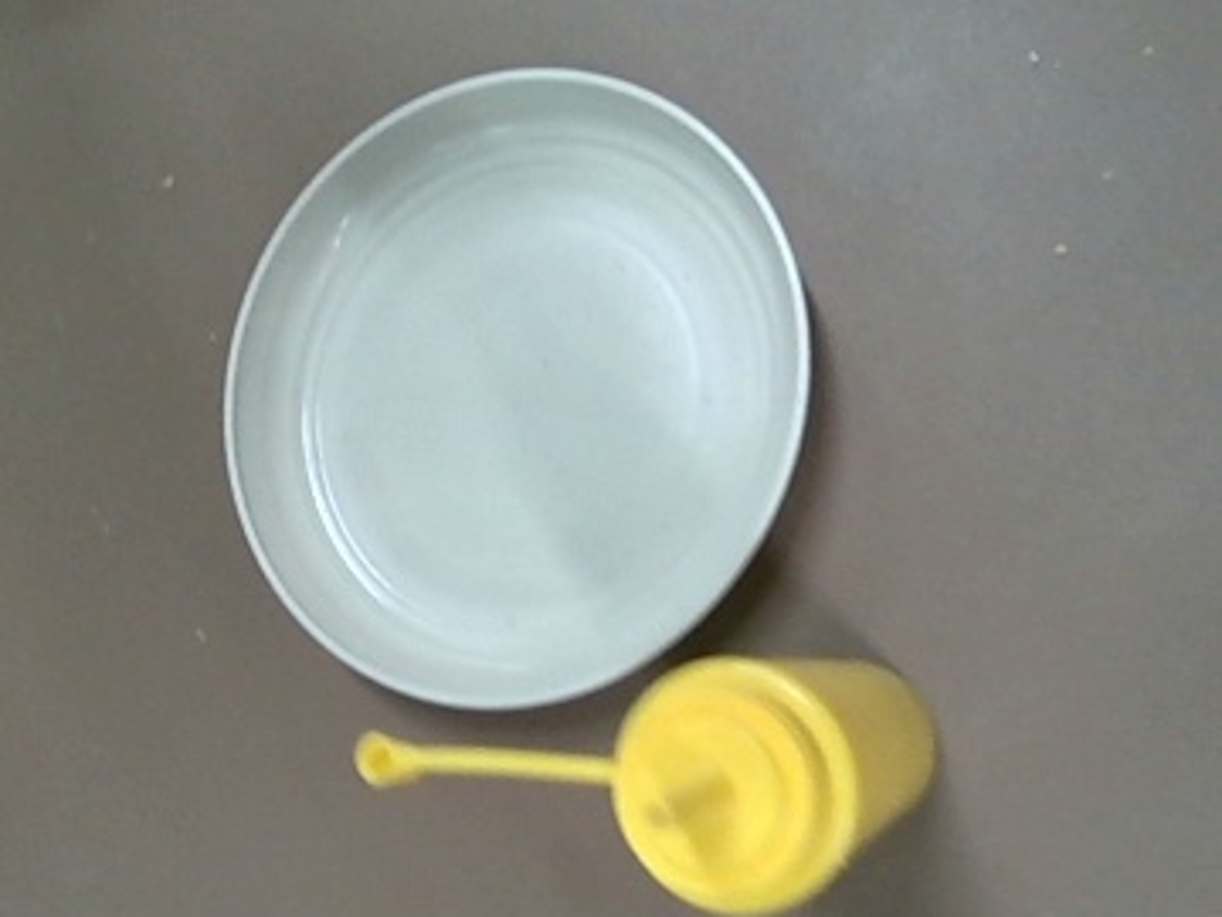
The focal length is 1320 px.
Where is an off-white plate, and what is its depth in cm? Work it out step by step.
Location: (521, 385)
Edges: (293, 613), (742, 163)
Size in the image = sqrt((742 - 293)^2 + (613 - 163)^2) = 636 px
True size: about 19.7 cm
Distance from the camera = focal length * true size / size in the image = 1320 * 19.7 / 636 = 40.9 cm
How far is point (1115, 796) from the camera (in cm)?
34.4
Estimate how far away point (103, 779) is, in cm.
47.7
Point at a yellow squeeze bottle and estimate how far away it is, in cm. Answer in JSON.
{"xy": [755, 776], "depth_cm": 23.1}
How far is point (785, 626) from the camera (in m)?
0.384
